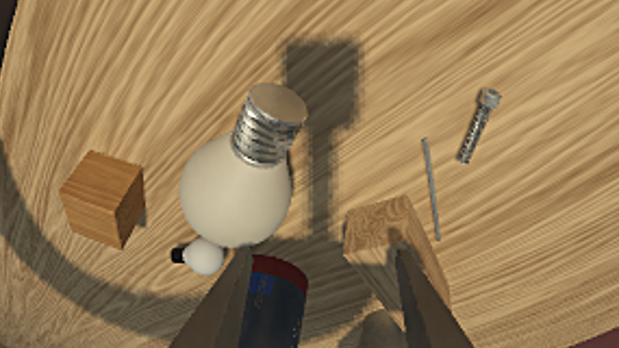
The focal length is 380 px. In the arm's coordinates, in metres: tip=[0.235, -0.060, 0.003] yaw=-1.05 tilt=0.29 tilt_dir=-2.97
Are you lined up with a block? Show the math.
Block: pixel (379, 246)
Where the gripper would land: (334, 177)
Error right in the picture ≈ 0.027 m
Error up in the picture ≈ -0.017 m
Picture right, in the arm's axes = (cos(yaw), sin(yaw)) = (cos(-1.05), sin(-1.05)) = (0.498, -0.867)
Picture up, in the arm's axes = (-sin(yaw), cos(yaw)) = (0.867, 0.498)
Move = error right × picture right + error up × picture up = 0.027 × (0.498, -0.867) + (-0.017) × (0.867, 0.498) = (-0.001, -0.032) m
Goal = tip + move = (0.235, -0.060) + (-0.001, -0.032) = (0.234, -0.092) m
Distance to move = √((-0.001)² + (-0.032)²) = 0.032 m
Lined up (within 0.02 m)? 0.032 ≥ 0.02, so no
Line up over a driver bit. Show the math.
Driver bit: pixel (431, 185)
Where the gripper would land: (334, 177)
Error right in the picture ≈ 0.054 m
Error up in the picture ≈ 0.001 m
Picture right, in the arm's axes = (cos(yaw), sin(yaw)) = (cos(-1.05), sin(-1.05)) = (0.498, -0.867)
Picture up, in the arm's axes = (-sin(yaw), cos(yaw)) = (0.867, 0.498)
Move = error right × picture right + error up × picture up = 0.054 × (0.498, -0.867) + 0.001 × (0.867, 0.498) = (0.028, -0.046) m
Goal = tip + move = (0.235, -0.060) + (0.028, -0.046) = (0.263, -0.106) m
Distance to move = √(0.028² + (-0.046)²) = 0.054 m
Lined up already (within 0.02 m)? 0.054 ≥ 0.02, so no
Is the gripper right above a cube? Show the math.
Cube: pixel (105, 199)
Where the gripper would land: (334, 177)
Error right in the picture ≈ -0.128 m
Error up in the picture ≈ 0.001 m
Picture right, in the arm's axes = (cos(yaw), sin(yaw)) = (cos(-1.05), sin(-1.05)) = (0.498, -0.867)
Picture up, in the arm's axes = (-sin(yaw), cos(yaw)) = (0.867, 0.498)
Move = error right × picture right + error up × picture up = -0.128 × (0.498, -0.867) + 0.001 × (0.867, 0.498) = (-0.063, 0.111) m
Goal = tip + move = (0.235, -0.060) + (-0.063, 0.111) = (0.172, 0.051) m
Distance to move = √((-0.063)² + 0.111²) = 0.128 m
Lined up (within 0.02 m)? 0.128 ≥ 0.02, so no
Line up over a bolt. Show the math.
Bolt: pixel (478, 122)
Where the gripper would land: (334, 177)
Error right in the picture ≈ 0.068 m
Error up in the picture ≈ 0.048 m
Picture right, in the arm's axes = (cos(yaw), sin(yaw)) = (cos(-1.05), sin(-1.05)) = (0.498, -0.867)
Picture up, in the arm's axes = (-sin(yaw), cos(yaw)) = (0.867, 0.498)
Move = error right × picture right + error up × picture up = 0.068 × (0.498, -0.867) + 0.048 × (0.867, 0.498) = (0.075, -0.035) m
Goal = tip + move = (0.235, -0.060) + (0.075, -0.035) = (0.310, -0.095) m
Distance to move = √(0.075² + (-0.035)²) = 0.083 m
Lined up already (within 0.02 m)? 0.083 ≥ 0.02, so no
